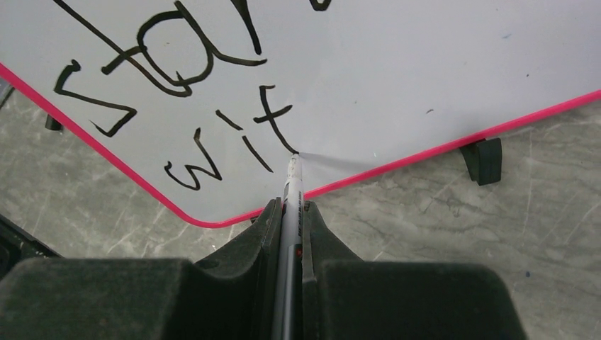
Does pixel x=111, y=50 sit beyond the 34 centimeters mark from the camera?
nope

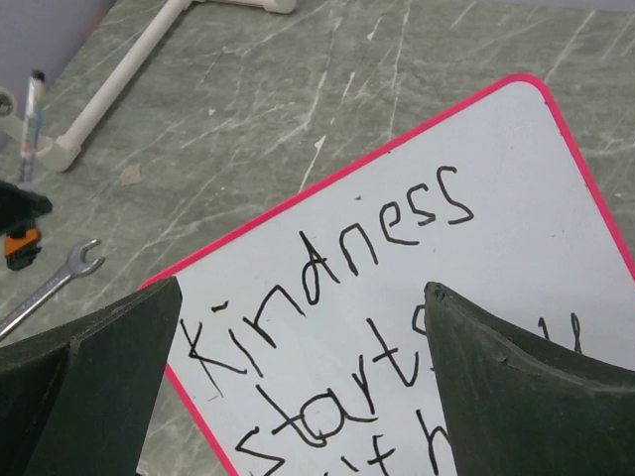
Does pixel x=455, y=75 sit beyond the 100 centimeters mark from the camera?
nope

